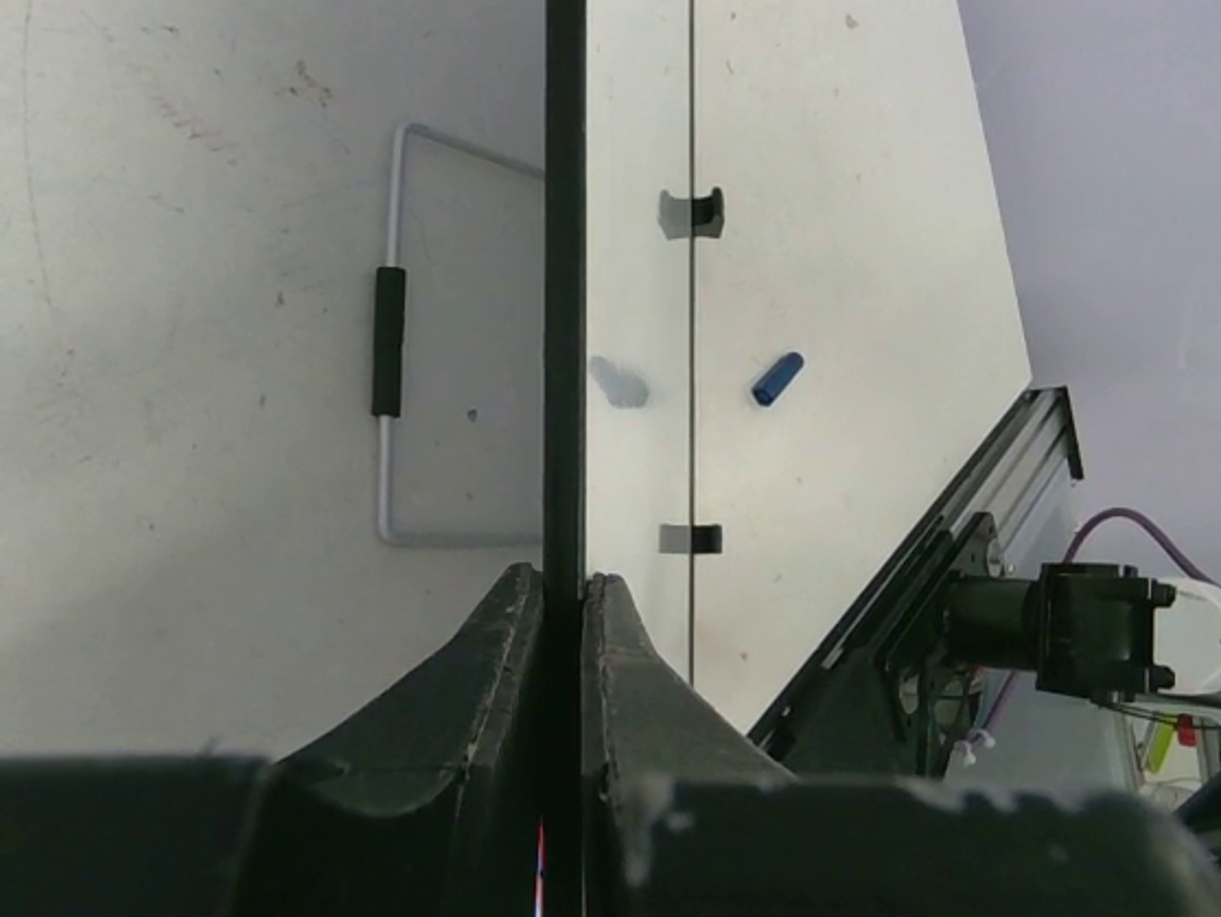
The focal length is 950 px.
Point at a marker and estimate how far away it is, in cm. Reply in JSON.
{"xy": [775, 384], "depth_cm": 50.4}
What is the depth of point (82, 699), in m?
0.26
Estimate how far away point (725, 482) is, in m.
0.48
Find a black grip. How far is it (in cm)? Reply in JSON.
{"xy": [388, 285], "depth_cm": 33.7}
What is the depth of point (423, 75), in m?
0.35
